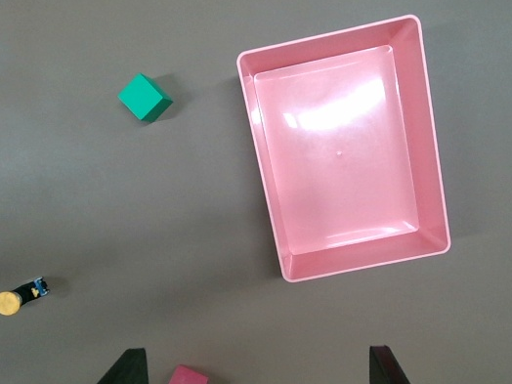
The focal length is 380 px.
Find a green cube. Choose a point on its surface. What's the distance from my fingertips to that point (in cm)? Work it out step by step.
Where the fingertips would meet: pixel (258, 352), depth: about 16.4 cm
Green cube: pixel (143, 96), depth: about 55.2 cm
Forward = object depth - fingertip depth = 55.2 - 16.4 = 38.8 cm
Right of the fingertips: about -19.6 cm
Down from the fingertips: about -23.3 cm
Total distance = sqrt(forward^2 + right^2 + down^2) = sqrt(38.8^2 + (-19.6)^2 + (-23.3)^2) = 49.3 cm
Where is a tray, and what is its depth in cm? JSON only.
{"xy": [338, 101], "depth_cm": 59.4}
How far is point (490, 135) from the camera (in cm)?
59.8
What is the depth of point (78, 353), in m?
0.688
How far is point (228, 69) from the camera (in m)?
0.592
